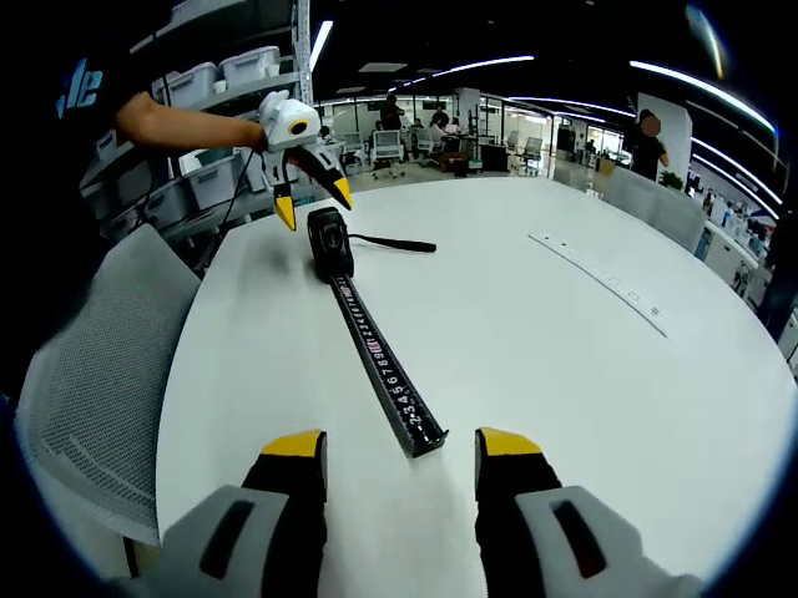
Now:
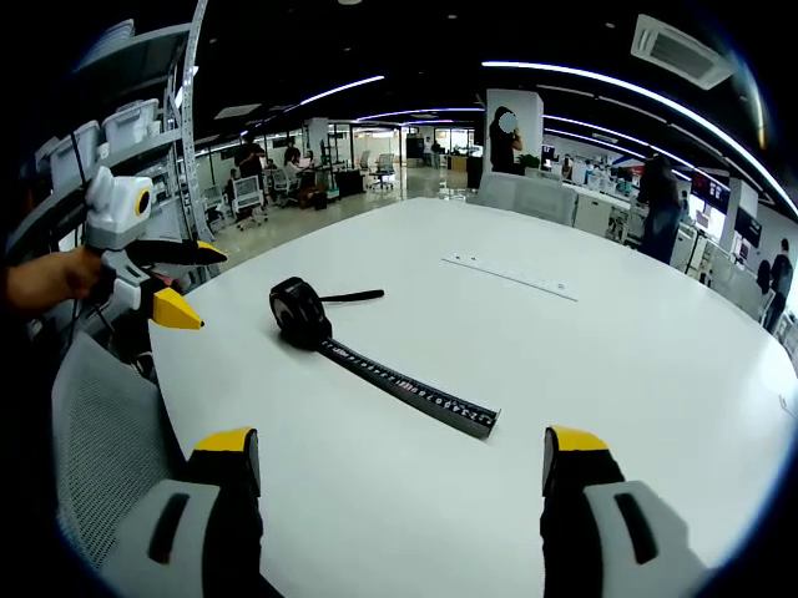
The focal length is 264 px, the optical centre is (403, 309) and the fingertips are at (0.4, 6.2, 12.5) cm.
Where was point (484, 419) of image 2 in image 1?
[423, 432]
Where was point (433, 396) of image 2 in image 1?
[391, 372]
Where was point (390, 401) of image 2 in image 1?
[352, 357]
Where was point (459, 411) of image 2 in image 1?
[403, 405]
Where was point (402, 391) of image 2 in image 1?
[365, 351]
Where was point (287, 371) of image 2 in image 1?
[293, 296]
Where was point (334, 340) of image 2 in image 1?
[351, 280]
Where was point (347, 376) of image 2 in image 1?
[336, 317]
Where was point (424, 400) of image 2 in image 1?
[377, 371]
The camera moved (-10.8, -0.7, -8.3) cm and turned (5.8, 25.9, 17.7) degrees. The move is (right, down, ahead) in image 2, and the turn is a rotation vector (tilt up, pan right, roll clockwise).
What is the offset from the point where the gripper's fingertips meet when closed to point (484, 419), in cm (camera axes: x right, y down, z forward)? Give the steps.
Same point in image 1: (423, 432)
Lens distortion: small
With the camera's turn undone = (423, 432) rotated by (-5.8, -25.9, -17.7) degrees = (345, 478)
Disparity in x = 345 − 484 = -139 px
Pixels from centre = 345 − 403 = -58 px
Depth = (focal length × move right − pixels from centre × move ahead) ÷ disparity = (264 × (-10.8) − (-58) × (-8.3)) ÷ (-139) = (-2851.2 − 481.4) ÷ (-139) = -3332.6 ÷ (-139) = 24.0 cm
Right of the camera ≈ 8.2 cm
Down from the camera ≈ 11.1 cm
Offset = (right, down, depth) − fingertips = (8.2, 11.1, 24.0) − (0.4, 6.2, 12.5) = (7.8, 4.9, 11.5) cm
Between the fingers? no
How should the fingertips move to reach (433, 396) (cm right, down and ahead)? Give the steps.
Same point in image 1: (391, 372)
Lens distortion: small
With the camera's turn undone = (391, 372) rotated by (-5.8, -25.9, -17.7) degrees = (288, 431)
Disparity in x = 288 − 433 = -145 px
Pixels from centre = 288 − 403 = -115 px
Depth = (focal length × move right − pixels from centre × move ahead) ÷ disparity = (264 × (-10.8) − (-115) × (-8.3)) ÷ (-145) = (-2851.2 − 954.5) ÷ (-145) = -3805.7 ÷ (-145) = 26.2 cm
Right of the camera ≈ 3.1 cm
Down from the camera ≈ 9.1 cm
Offset = (right, down, depth) − fingertips = (3.1, 9.1, 26.2) − (0.4, 6.2, 12.5) = (2.7, 2.9, 13.7) cm
Between the fingers? no
